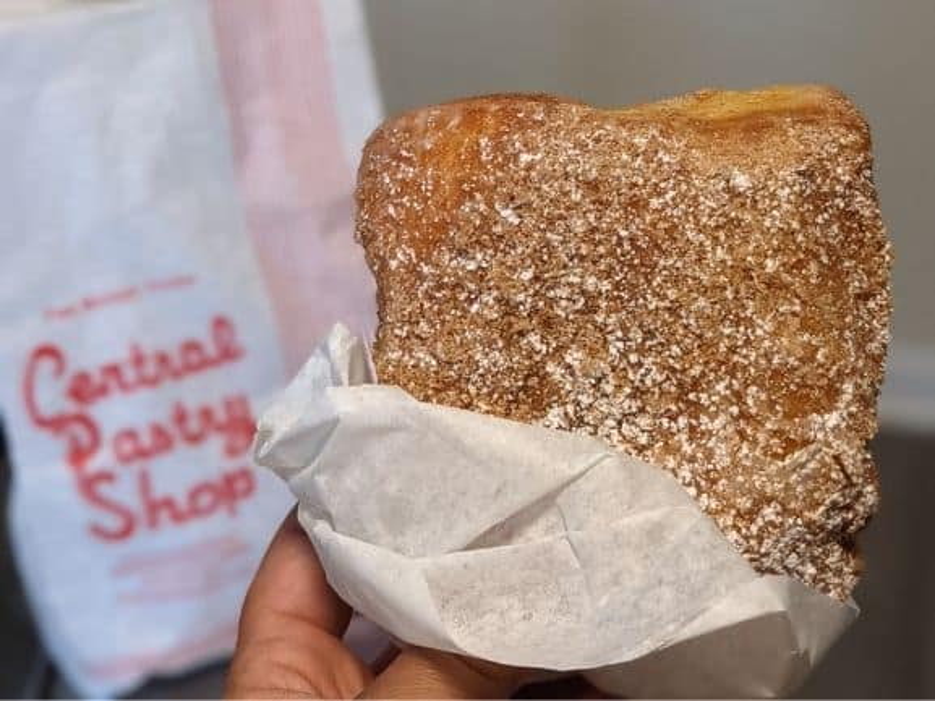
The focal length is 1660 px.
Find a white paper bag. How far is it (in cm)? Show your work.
Position in the image: (527, 541)
Opposite edges: (260, 429), (814, 662)
Size in the image = √((814 − 260)² + (662 − 429)²) = 601 px
Real size ≈ 12.2 cm
Depth = focal length × real size ÷ size in the image = 1660 × 12.2 ÷ 601 = 33.7 cm
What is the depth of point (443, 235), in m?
0.348
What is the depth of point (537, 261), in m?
0.345
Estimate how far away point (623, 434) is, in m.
0.343
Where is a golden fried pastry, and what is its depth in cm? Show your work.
Position in the image: (653, 295)
Opposite edges: (367, 149), (872, 407)
Size in the image = √((872 − 367)² + (407 − 149)²) = 567 px
Real size ≈ 11.7 cm
Depth = focal length × real size ÷ size in the image = 1660 × 11.7 ÷ 567 = 34.3 cm
